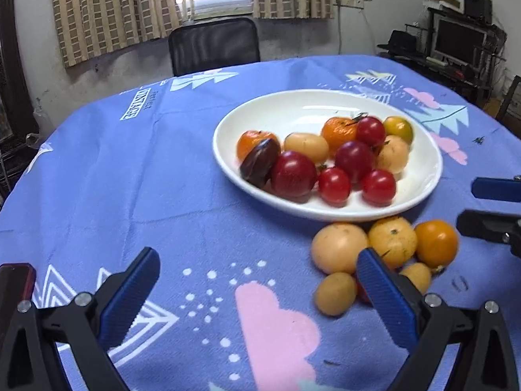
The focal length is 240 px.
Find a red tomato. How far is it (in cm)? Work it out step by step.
Pixel: (335, 187)
Endpoints: (333, 167), (335, 204)
Size in the image = √((335 - 333)² + (204 - 167)²) = 37 px
Physical size ≈ 3.1 cm
Depth = focal length · physical size / size in the image = 240 · 3.1 / 37 = 20.1 cm
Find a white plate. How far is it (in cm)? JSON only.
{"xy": [282, 114], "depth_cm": 33.4}
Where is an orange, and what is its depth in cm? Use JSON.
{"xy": [438, 239], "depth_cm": 13.7}
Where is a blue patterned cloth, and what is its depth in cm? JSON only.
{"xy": [129, 175], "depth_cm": 26.9}
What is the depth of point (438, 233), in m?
0.140
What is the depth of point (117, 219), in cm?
21.3
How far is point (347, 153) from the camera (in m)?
0.205
